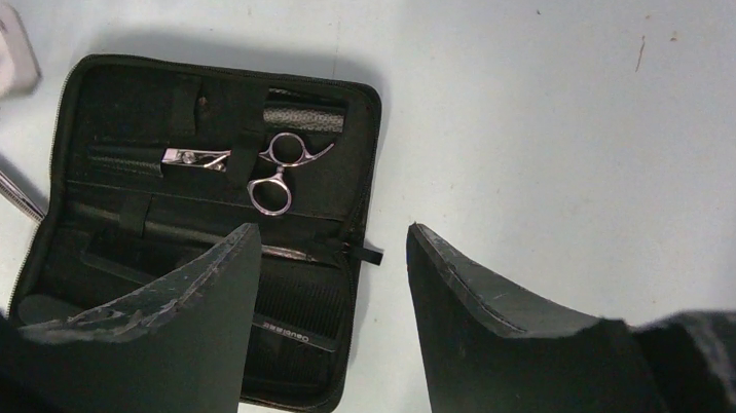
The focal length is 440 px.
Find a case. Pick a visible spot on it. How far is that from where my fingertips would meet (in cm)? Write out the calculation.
Where the fingertips would meet: pixel (333, 233), depth: about 14.9 cm
Case: pixel (141, 214), depth: about 30.0 cm
Ahead = object depth - fingertip depth = 30.0 - 14.9 = 15.1 cm
Right of the fingertips: about -13.1 cm
Down from the fingertips: about 0.4 cm
Total distance = sqrt(ahead^2 + right^2 + down^2) = sqrt(15.1^2 + (-13.1)^2 + 0.4^2) = 20.0 cm
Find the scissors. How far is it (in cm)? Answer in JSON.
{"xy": [211, 159], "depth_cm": 29.6}
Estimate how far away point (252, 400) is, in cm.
27.0
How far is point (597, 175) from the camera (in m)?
0.290
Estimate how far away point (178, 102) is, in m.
0.298
